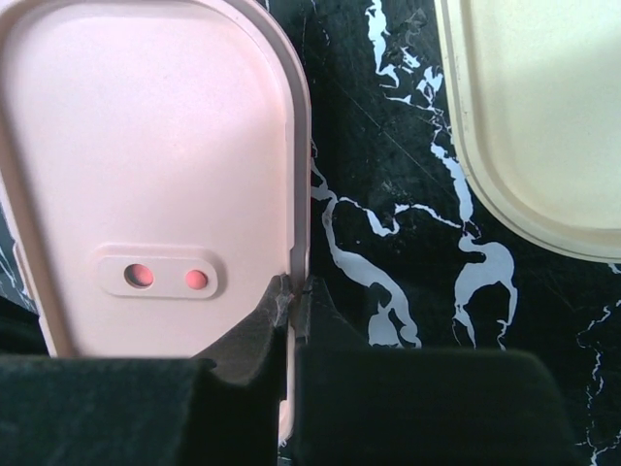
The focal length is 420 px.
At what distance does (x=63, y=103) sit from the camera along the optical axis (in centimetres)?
12.6

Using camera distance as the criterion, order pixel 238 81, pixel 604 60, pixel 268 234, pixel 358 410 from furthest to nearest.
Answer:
pixel 268 234, pixel 238 81, pixel 604 60, pixel 358 410

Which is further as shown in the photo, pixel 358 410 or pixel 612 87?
pixel 612 87

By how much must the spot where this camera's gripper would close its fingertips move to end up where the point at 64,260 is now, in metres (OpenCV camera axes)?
(-0.084, -0.009, 0.002)

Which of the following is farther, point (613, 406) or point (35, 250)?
point (35, 250)

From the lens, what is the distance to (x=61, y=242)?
0.148m

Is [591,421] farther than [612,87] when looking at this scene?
Yes

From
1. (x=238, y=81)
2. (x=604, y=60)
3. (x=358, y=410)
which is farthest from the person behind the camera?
(x=238, y=81)

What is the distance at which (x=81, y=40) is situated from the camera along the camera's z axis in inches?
4.61

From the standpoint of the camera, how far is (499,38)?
10.2cm

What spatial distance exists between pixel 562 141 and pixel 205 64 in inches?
3.78

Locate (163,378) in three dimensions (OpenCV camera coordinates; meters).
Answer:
(-0.012, 0.012, 0.035)

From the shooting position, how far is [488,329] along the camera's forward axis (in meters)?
0.137

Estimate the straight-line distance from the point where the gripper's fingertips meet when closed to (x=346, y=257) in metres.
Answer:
0.023

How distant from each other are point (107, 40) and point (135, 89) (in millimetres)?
14

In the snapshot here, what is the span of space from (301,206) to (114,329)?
9.2 centimetres

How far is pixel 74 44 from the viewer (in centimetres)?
11.8

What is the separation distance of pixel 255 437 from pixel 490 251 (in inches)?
3.78

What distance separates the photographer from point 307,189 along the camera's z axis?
0.430 ft

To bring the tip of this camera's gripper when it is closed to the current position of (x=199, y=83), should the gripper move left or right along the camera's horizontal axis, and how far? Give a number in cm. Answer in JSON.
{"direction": "left", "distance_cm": 2.7}

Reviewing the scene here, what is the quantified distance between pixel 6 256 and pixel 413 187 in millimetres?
370

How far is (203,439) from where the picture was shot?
0.045 metres

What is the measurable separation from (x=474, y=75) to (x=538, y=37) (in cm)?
1.6

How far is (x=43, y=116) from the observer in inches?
5.04

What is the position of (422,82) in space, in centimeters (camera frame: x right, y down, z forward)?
(3.3, -4.4, 12.2)

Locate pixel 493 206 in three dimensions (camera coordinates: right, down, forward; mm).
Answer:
(50, -7, 114)

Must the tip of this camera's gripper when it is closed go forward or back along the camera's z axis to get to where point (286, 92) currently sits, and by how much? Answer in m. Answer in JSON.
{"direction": "back", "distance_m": 0.032}
